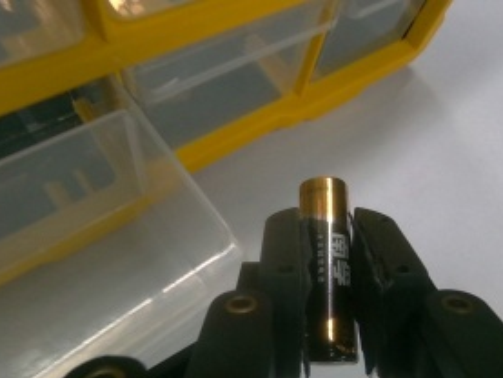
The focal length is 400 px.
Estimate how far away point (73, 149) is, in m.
0.148
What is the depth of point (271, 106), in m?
0.261
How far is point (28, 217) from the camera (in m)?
0.165
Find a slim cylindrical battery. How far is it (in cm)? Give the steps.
Position in the image: (329, 328)
Endpoints: (320, 177), (332, 362)
Span in the image = sqrt((332 - 320)**2 + (362 - 177)**2) = 185 px
Actual span ~ 4.2 cm
Distance = focal length * actual span / span in the image = 400 * 4.2 / 185 = 9.1 cm
